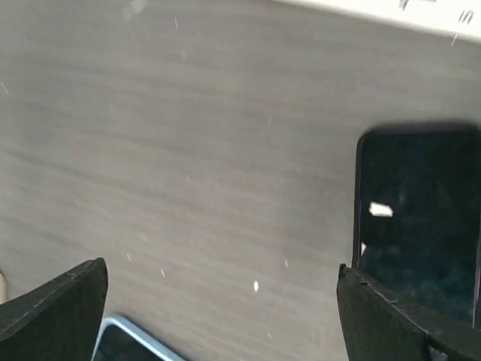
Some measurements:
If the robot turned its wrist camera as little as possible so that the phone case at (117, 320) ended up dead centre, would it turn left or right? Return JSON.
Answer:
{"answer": "left"}
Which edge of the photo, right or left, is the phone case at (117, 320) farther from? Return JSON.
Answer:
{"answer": "right"}
